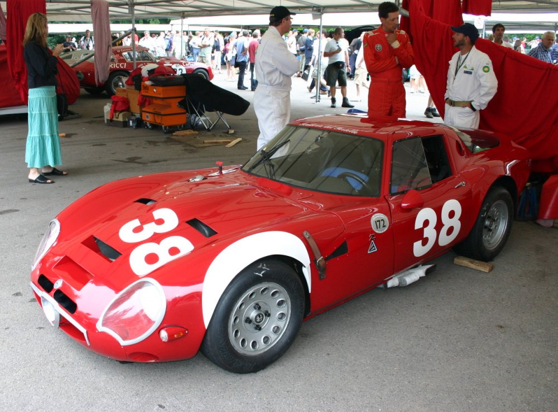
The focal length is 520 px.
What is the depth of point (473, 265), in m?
4.01
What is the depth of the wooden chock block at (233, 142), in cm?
880.5
